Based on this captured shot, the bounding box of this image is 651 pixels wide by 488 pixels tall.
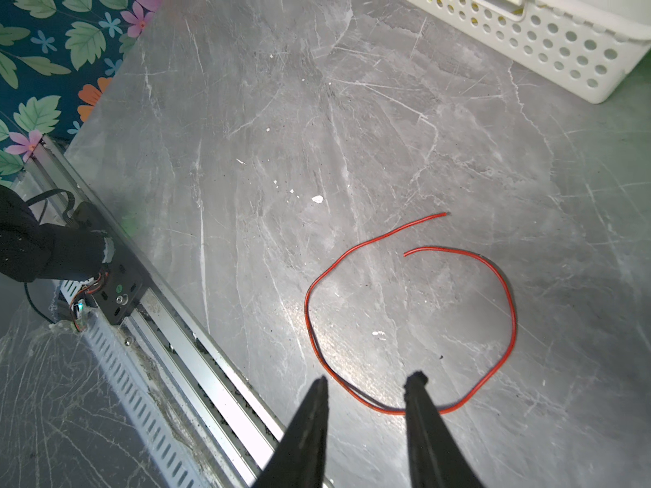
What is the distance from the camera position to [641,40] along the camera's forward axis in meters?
0.141

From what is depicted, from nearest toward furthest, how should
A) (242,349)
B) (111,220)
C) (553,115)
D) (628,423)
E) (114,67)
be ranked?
1. (628,423)
2. (553,115)
3. (242,349)
4. (111,220)
5. (114,67)

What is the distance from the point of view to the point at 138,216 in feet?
1.405

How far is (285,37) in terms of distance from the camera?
0.377 metres

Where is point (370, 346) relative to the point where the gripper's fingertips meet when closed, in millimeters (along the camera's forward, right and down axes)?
(159, 31, 41)

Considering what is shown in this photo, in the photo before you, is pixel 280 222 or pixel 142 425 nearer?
pixel 280 222

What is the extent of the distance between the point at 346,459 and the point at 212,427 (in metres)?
0.152

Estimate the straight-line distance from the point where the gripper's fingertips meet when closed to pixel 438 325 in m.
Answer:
0.164

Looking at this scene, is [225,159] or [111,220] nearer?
[225,159]

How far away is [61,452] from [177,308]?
22.2 centimetres

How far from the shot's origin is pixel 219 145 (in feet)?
1.275

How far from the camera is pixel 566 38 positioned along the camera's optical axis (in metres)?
0.184

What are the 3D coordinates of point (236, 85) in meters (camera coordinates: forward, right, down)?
(0.398, -0.122, -0.208)

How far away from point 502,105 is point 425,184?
0.328ft

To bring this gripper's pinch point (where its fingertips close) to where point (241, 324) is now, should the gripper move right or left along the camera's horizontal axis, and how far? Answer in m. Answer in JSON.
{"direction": "left", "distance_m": 0.103}

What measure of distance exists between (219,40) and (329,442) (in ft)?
1.704

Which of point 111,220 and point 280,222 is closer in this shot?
point 280,222

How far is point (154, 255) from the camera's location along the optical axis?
39.9 centimetres

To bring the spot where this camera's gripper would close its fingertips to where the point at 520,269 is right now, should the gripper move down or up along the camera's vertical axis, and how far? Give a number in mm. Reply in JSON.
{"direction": "up", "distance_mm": 29}

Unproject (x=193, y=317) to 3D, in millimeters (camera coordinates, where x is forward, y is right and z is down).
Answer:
(350, -154, 82)

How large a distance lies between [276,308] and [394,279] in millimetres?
132

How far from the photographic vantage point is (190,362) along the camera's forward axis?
0.337m

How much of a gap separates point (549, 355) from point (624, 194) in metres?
0.135

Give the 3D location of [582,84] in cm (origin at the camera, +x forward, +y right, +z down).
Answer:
(20.2, 21.6, -12.5)

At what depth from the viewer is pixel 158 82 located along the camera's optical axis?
18.67 inches

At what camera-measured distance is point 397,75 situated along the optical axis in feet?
0.968

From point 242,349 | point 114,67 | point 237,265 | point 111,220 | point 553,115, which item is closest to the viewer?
point 553,115
